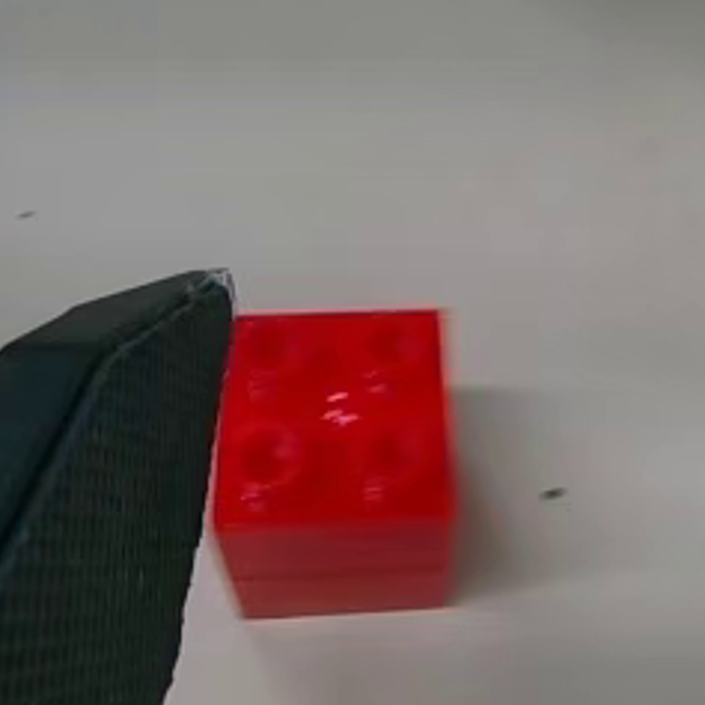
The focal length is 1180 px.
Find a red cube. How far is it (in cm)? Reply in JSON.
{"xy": [337, 498], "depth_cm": 14.6}
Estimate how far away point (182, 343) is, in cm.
8.8
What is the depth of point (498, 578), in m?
0.177
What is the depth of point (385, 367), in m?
0.157
